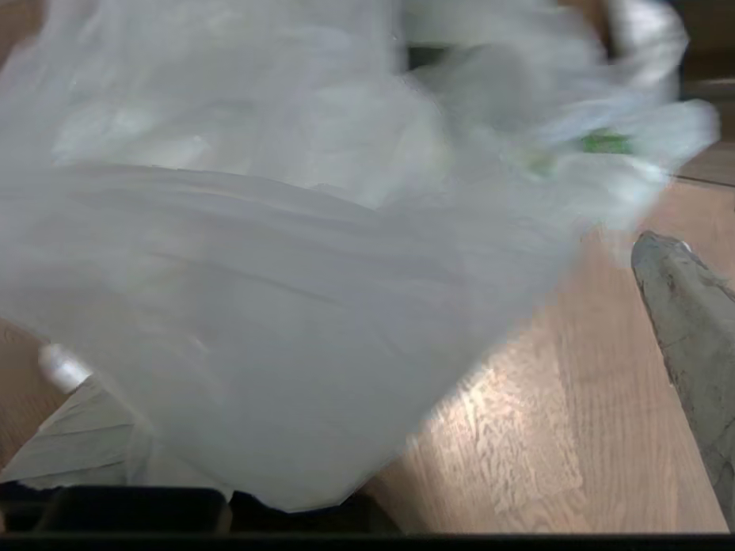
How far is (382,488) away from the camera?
2.382ft

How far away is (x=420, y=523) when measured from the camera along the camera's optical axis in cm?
76.3

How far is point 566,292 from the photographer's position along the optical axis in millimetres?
637

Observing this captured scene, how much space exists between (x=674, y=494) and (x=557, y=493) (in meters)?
0.196

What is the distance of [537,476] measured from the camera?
0.747 meters

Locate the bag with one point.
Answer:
(255, 290)

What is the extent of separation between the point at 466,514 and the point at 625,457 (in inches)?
10.09

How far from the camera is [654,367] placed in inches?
27.24

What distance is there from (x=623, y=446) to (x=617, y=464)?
0.033 m

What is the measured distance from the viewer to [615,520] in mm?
778

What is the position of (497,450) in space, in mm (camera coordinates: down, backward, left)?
(256, -727, -189)

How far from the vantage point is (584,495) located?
2.498 feet

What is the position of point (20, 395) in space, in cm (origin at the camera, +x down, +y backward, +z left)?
(13.6, -60.4, 39.1)

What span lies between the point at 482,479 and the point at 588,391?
0.669 ft

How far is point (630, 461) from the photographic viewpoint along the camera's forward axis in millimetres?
744
